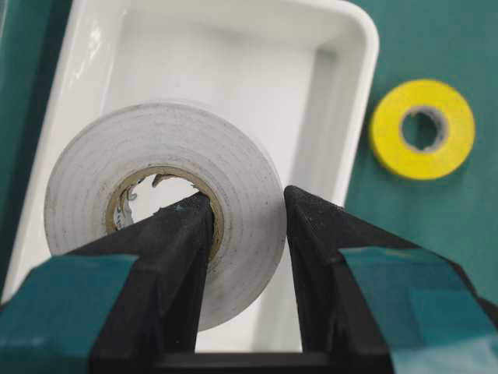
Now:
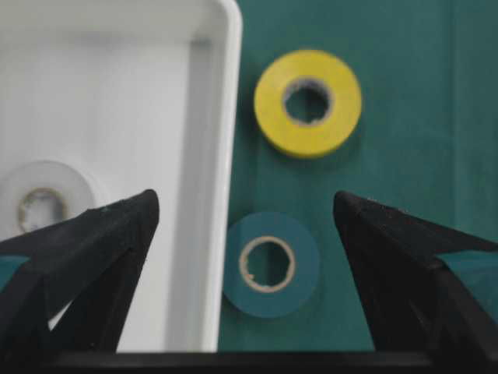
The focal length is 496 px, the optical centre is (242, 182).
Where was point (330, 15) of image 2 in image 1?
[454, 44]
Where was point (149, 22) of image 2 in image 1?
[282, 28]
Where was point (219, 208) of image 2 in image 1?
hidden
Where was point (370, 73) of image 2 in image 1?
[484, 108]
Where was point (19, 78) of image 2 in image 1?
[147, 61]
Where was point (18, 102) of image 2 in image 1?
[145, 85]
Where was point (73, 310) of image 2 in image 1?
on the gripper
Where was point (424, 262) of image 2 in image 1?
on the gripper
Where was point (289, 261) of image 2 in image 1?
hidden
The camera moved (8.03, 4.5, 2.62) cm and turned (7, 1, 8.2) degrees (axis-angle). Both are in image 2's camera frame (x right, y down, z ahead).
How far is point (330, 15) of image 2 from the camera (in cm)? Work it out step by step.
Match in image 1: (454, 44)
Lens distortion: small
Without the rotation = (454, 44) rotated by (-7, -1, -8.2) degrees = (421, 81)
Disparity in x = 421 - 330 = 91 px
Pixels from centre = 421 - 242 = 179 px
Depth = (focal length * move right - pixels from centre * move ahead) / disparity = (496 * 8.03 - 179 * 2.62) / 91 = (3982.88 - 468.98) / 91 = 3513.9 / 91 = 38.6 cm
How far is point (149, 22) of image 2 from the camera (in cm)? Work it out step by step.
Match in image 1: (282, 28)
Lens distortion: small
Without the rotation = (282, 28) rotated by (-7, -1, -8.2) degrees = (255, 89)
Disparity in x = 255 - 149 = 106 px
Pixels from centre = 255 - 242 = 13 px
Depth = (focal length * move right - pixels from centre * move ahead) / disparity = (496 * 8.03 - 13 * 2.62) / 106 = (3982.88 - 34.06) / 106 = 3948.82 / 106 = 37.3 cm
